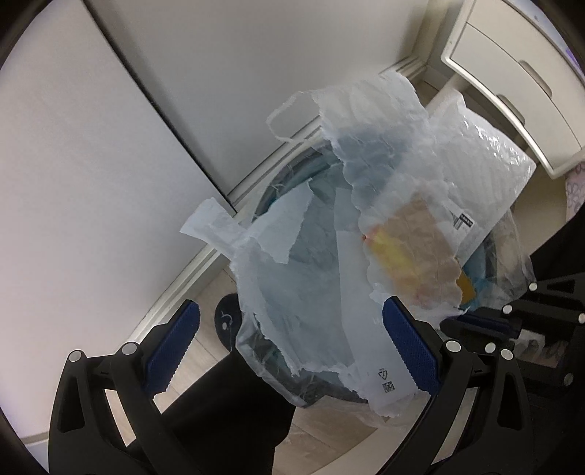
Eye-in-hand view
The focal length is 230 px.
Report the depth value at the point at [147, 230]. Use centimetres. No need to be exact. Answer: approx. 25 cm
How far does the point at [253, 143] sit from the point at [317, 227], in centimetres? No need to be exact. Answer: approx. 23 cm
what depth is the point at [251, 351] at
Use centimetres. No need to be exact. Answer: approx. 16 cm
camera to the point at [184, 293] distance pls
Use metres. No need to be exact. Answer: approx. 0.44 m
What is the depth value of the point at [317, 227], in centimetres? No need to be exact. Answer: approx. 20 cm
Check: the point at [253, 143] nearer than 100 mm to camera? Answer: no
